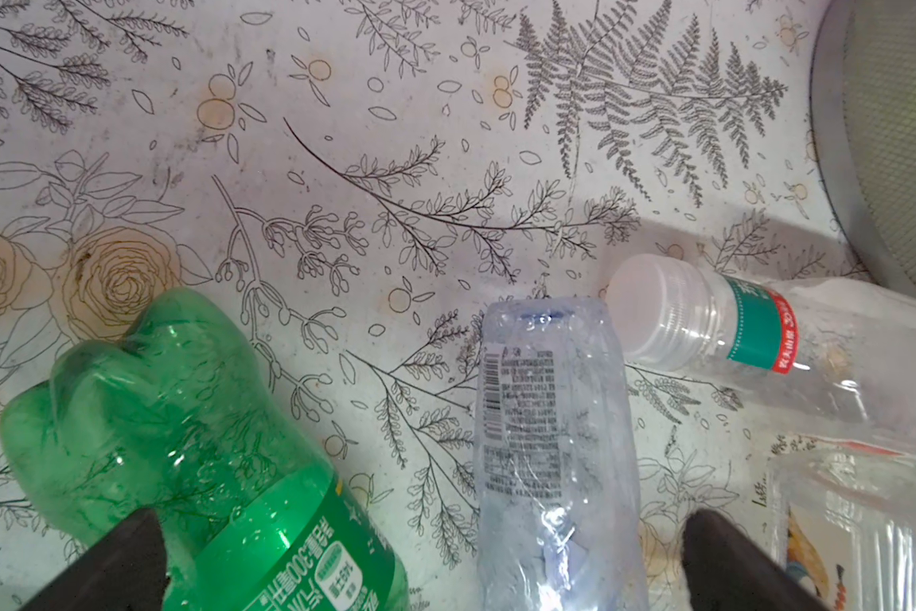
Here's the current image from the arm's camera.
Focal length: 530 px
Q: Reading this photo left to right like a line of text, which comes first, the white-capped bottle at x=844, y=362 or the green bottle at x=197, y=459? Format: JSON
A: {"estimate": "the green bottle"}
Q: If this photo were rotated 90 degrees clockwise, would the white-capped bottle at x=844, y=362 be above or below the green bottle at x=197, y=459? Format: JSON
A: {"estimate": "below"}
Q: If the green bottle at x=197, y=459 were moved to exactly where the white-capped bottle at x=844, y=362 is, would it look smaller in the photo? Format: JSON
A: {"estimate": "yes"}
